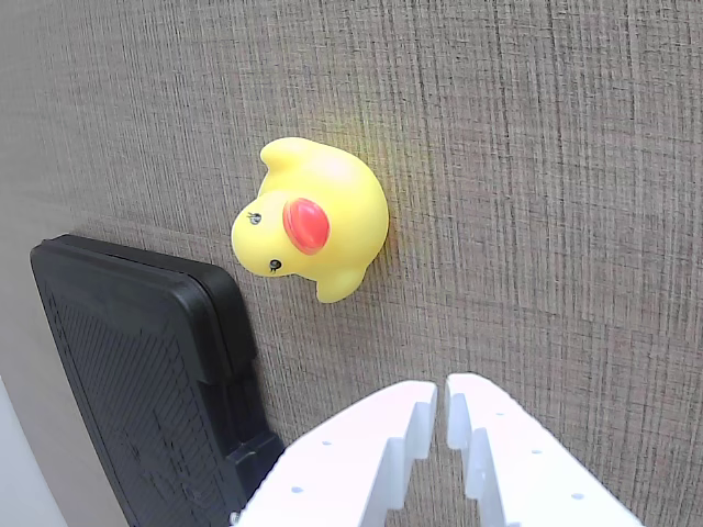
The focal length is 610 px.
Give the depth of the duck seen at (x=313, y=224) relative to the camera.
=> around 132 millimeters
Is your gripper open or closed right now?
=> Nearly closed
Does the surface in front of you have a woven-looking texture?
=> Yes, it does.
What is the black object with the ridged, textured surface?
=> It looks like a black hard plastic case.
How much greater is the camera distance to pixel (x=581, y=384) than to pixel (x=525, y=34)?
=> around 24 millimeters
